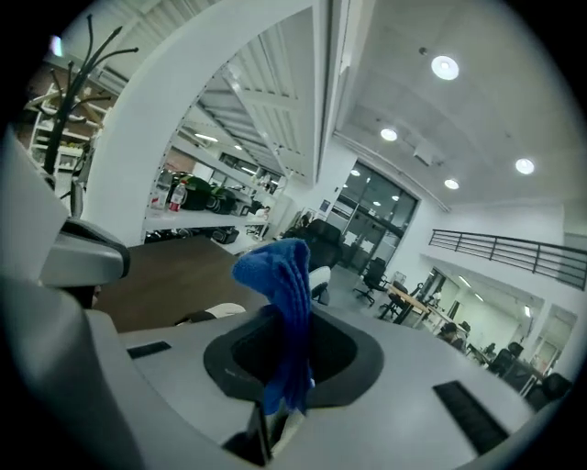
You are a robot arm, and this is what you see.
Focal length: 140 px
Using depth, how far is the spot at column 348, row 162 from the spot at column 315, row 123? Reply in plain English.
Looks like 4.12 m.
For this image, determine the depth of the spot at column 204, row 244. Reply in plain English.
Looks like 0.56 m.
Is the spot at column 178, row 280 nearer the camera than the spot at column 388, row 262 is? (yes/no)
Yes.
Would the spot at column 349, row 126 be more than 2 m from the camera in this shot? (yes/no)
Yes.
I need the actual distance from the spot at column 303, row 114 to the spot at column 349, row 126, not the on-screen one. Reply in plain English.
roughly 4.66 m
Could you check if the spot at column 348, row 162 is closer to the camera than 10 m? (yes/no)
Yes.
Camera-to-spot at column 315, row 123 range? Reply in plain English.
Maybe 1.65 m.
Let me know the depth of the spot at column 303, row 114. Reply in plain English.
Looks like 1.56 m.
